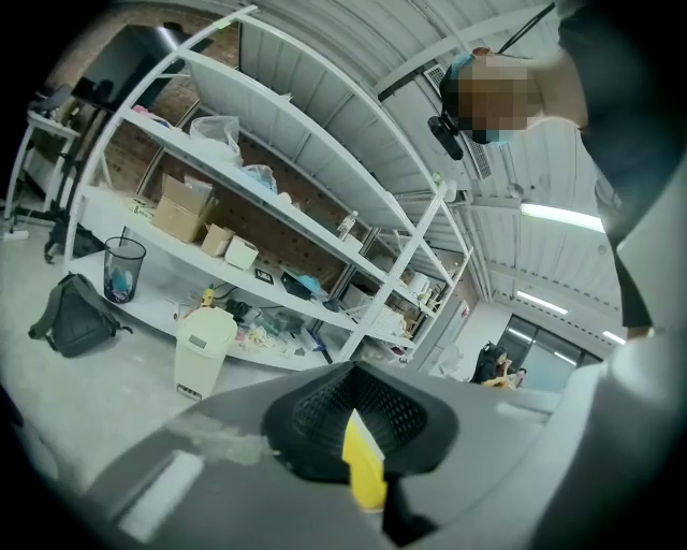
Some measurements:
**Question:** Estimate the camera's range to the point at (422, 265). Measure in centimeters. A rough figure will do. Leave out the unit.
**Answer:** 177

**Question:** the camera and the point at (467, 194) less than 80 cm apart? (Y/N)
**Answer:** N

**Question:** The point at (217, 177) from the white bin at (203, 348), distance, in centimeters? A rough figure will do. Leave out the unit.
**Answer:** 113

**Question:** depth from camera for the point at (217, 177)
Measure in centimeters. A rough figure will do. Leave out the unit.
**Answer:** 86

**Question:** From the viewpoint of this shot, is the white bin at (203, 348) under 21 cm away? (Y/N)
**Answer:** N

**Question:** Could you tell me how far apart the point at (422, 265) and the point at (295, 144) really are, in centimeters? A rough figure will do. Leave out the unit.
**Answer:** 168

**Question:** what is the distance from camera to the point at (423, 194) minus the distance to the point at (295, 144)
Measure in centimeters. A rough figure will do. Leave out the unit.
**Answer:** 43

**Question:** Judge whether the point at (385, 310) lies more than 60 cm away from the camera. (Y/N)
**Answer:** Y

